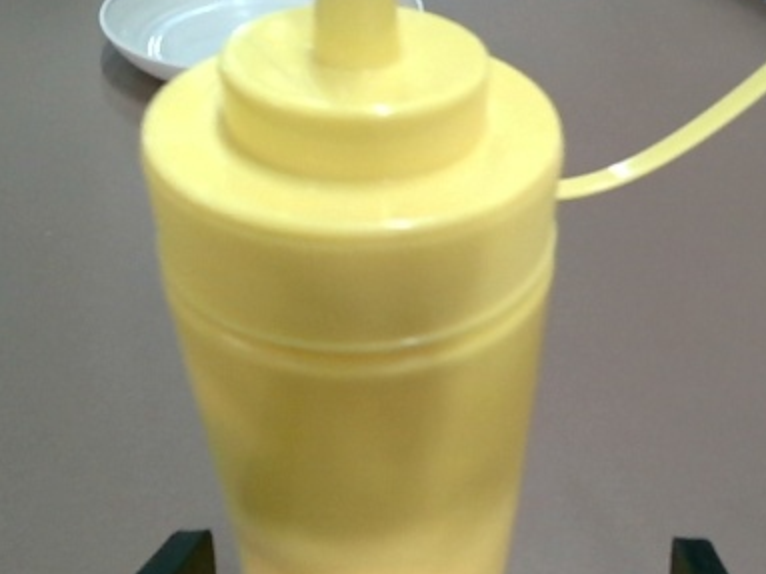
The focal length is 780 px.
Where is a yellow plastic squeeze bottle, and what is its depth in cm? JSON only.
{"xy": [351, 171], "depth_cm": 9.8}
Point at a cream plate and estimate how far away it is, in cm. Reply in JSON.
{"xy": [169, 19], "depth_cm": 51.0}
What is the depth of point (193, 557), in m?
0.14
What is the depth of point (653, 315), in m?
0.33
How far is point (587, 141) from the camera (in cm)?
43.9
